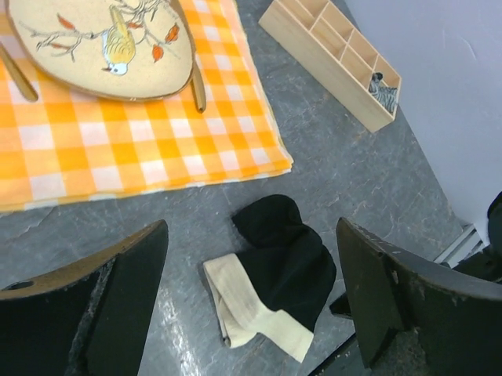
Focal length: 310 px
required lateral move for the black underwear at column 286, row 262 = right
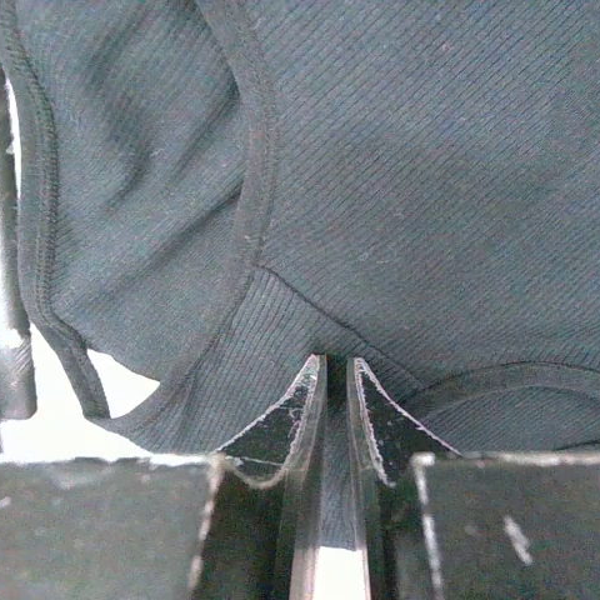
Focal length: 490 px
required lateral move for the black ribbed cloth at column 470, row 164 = right
